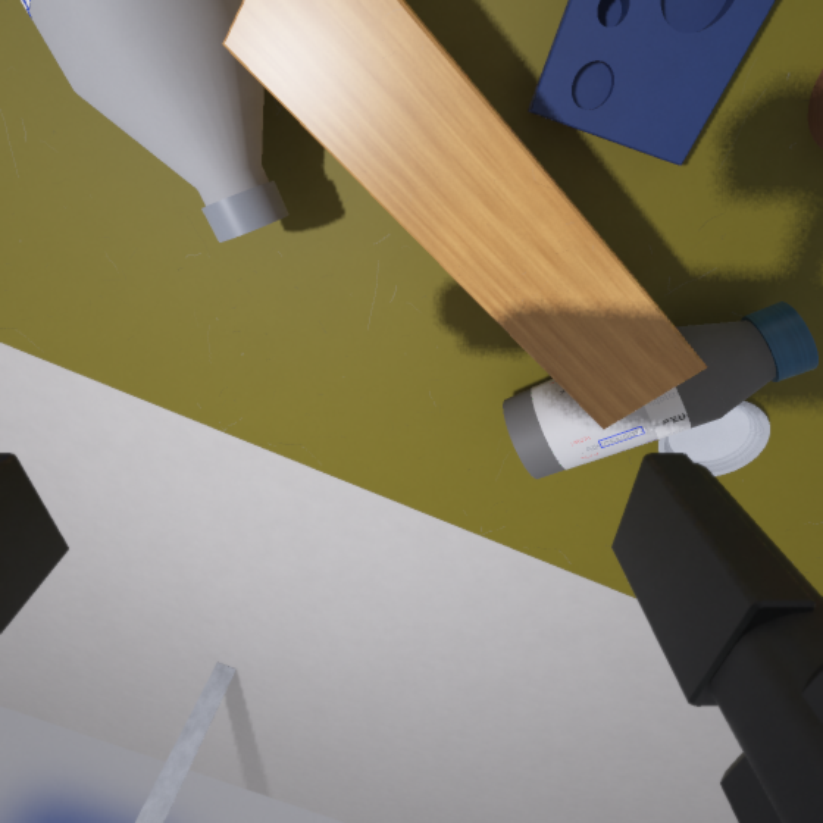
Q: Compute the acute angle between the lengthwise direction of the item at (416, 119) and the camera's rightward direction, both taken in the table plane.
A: 42°
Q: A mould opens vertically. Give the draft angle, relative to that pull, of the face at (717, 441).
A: 90°
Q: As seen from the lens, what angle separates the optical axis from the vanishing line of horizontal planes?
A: 55°
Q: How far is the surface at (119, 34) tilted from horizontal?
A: 12°
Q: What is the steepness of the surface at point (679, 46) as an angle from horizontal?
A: 0°
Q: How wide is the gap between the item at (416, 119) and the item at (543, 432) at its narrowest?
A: 0.004 meters
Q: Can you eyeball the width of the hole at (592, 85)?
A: 0.014 meters
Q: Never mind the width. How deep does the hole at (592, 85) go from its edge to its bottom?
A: 0.005 meters
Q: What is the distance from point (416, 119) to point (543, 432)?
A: 0.136 meters
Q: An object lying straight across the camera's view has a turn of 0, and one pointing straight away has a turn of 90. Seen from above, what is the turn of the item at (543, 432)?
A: 33°
